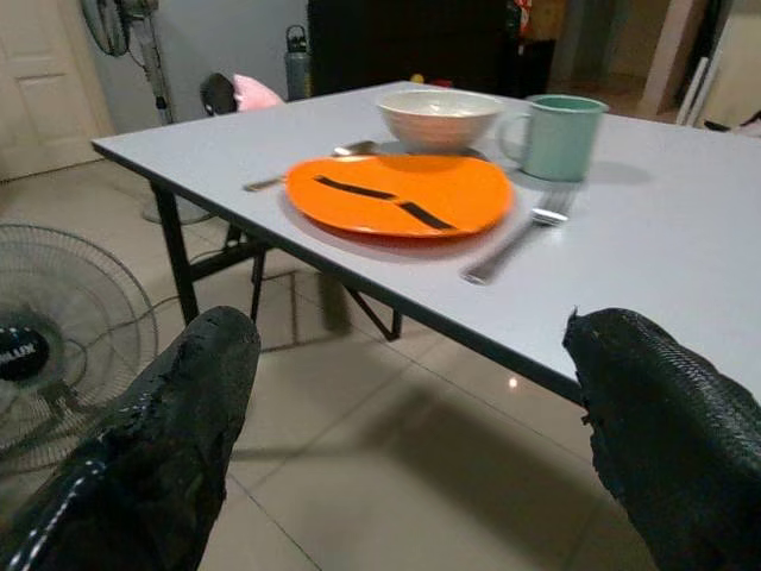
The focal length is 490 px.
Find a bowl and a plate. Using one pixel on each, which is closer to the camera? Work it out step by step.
Bowl: at (464, 119), depth ≈ 51.1 cm
Plate: at (406, 195), depth ≈ 46.0 cm
Depths: 46.0 < 51.1
Answer: plate
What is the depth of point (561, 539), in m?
0.840
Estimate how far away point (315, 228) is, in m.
0.417
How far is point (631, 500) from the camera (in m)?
0.077
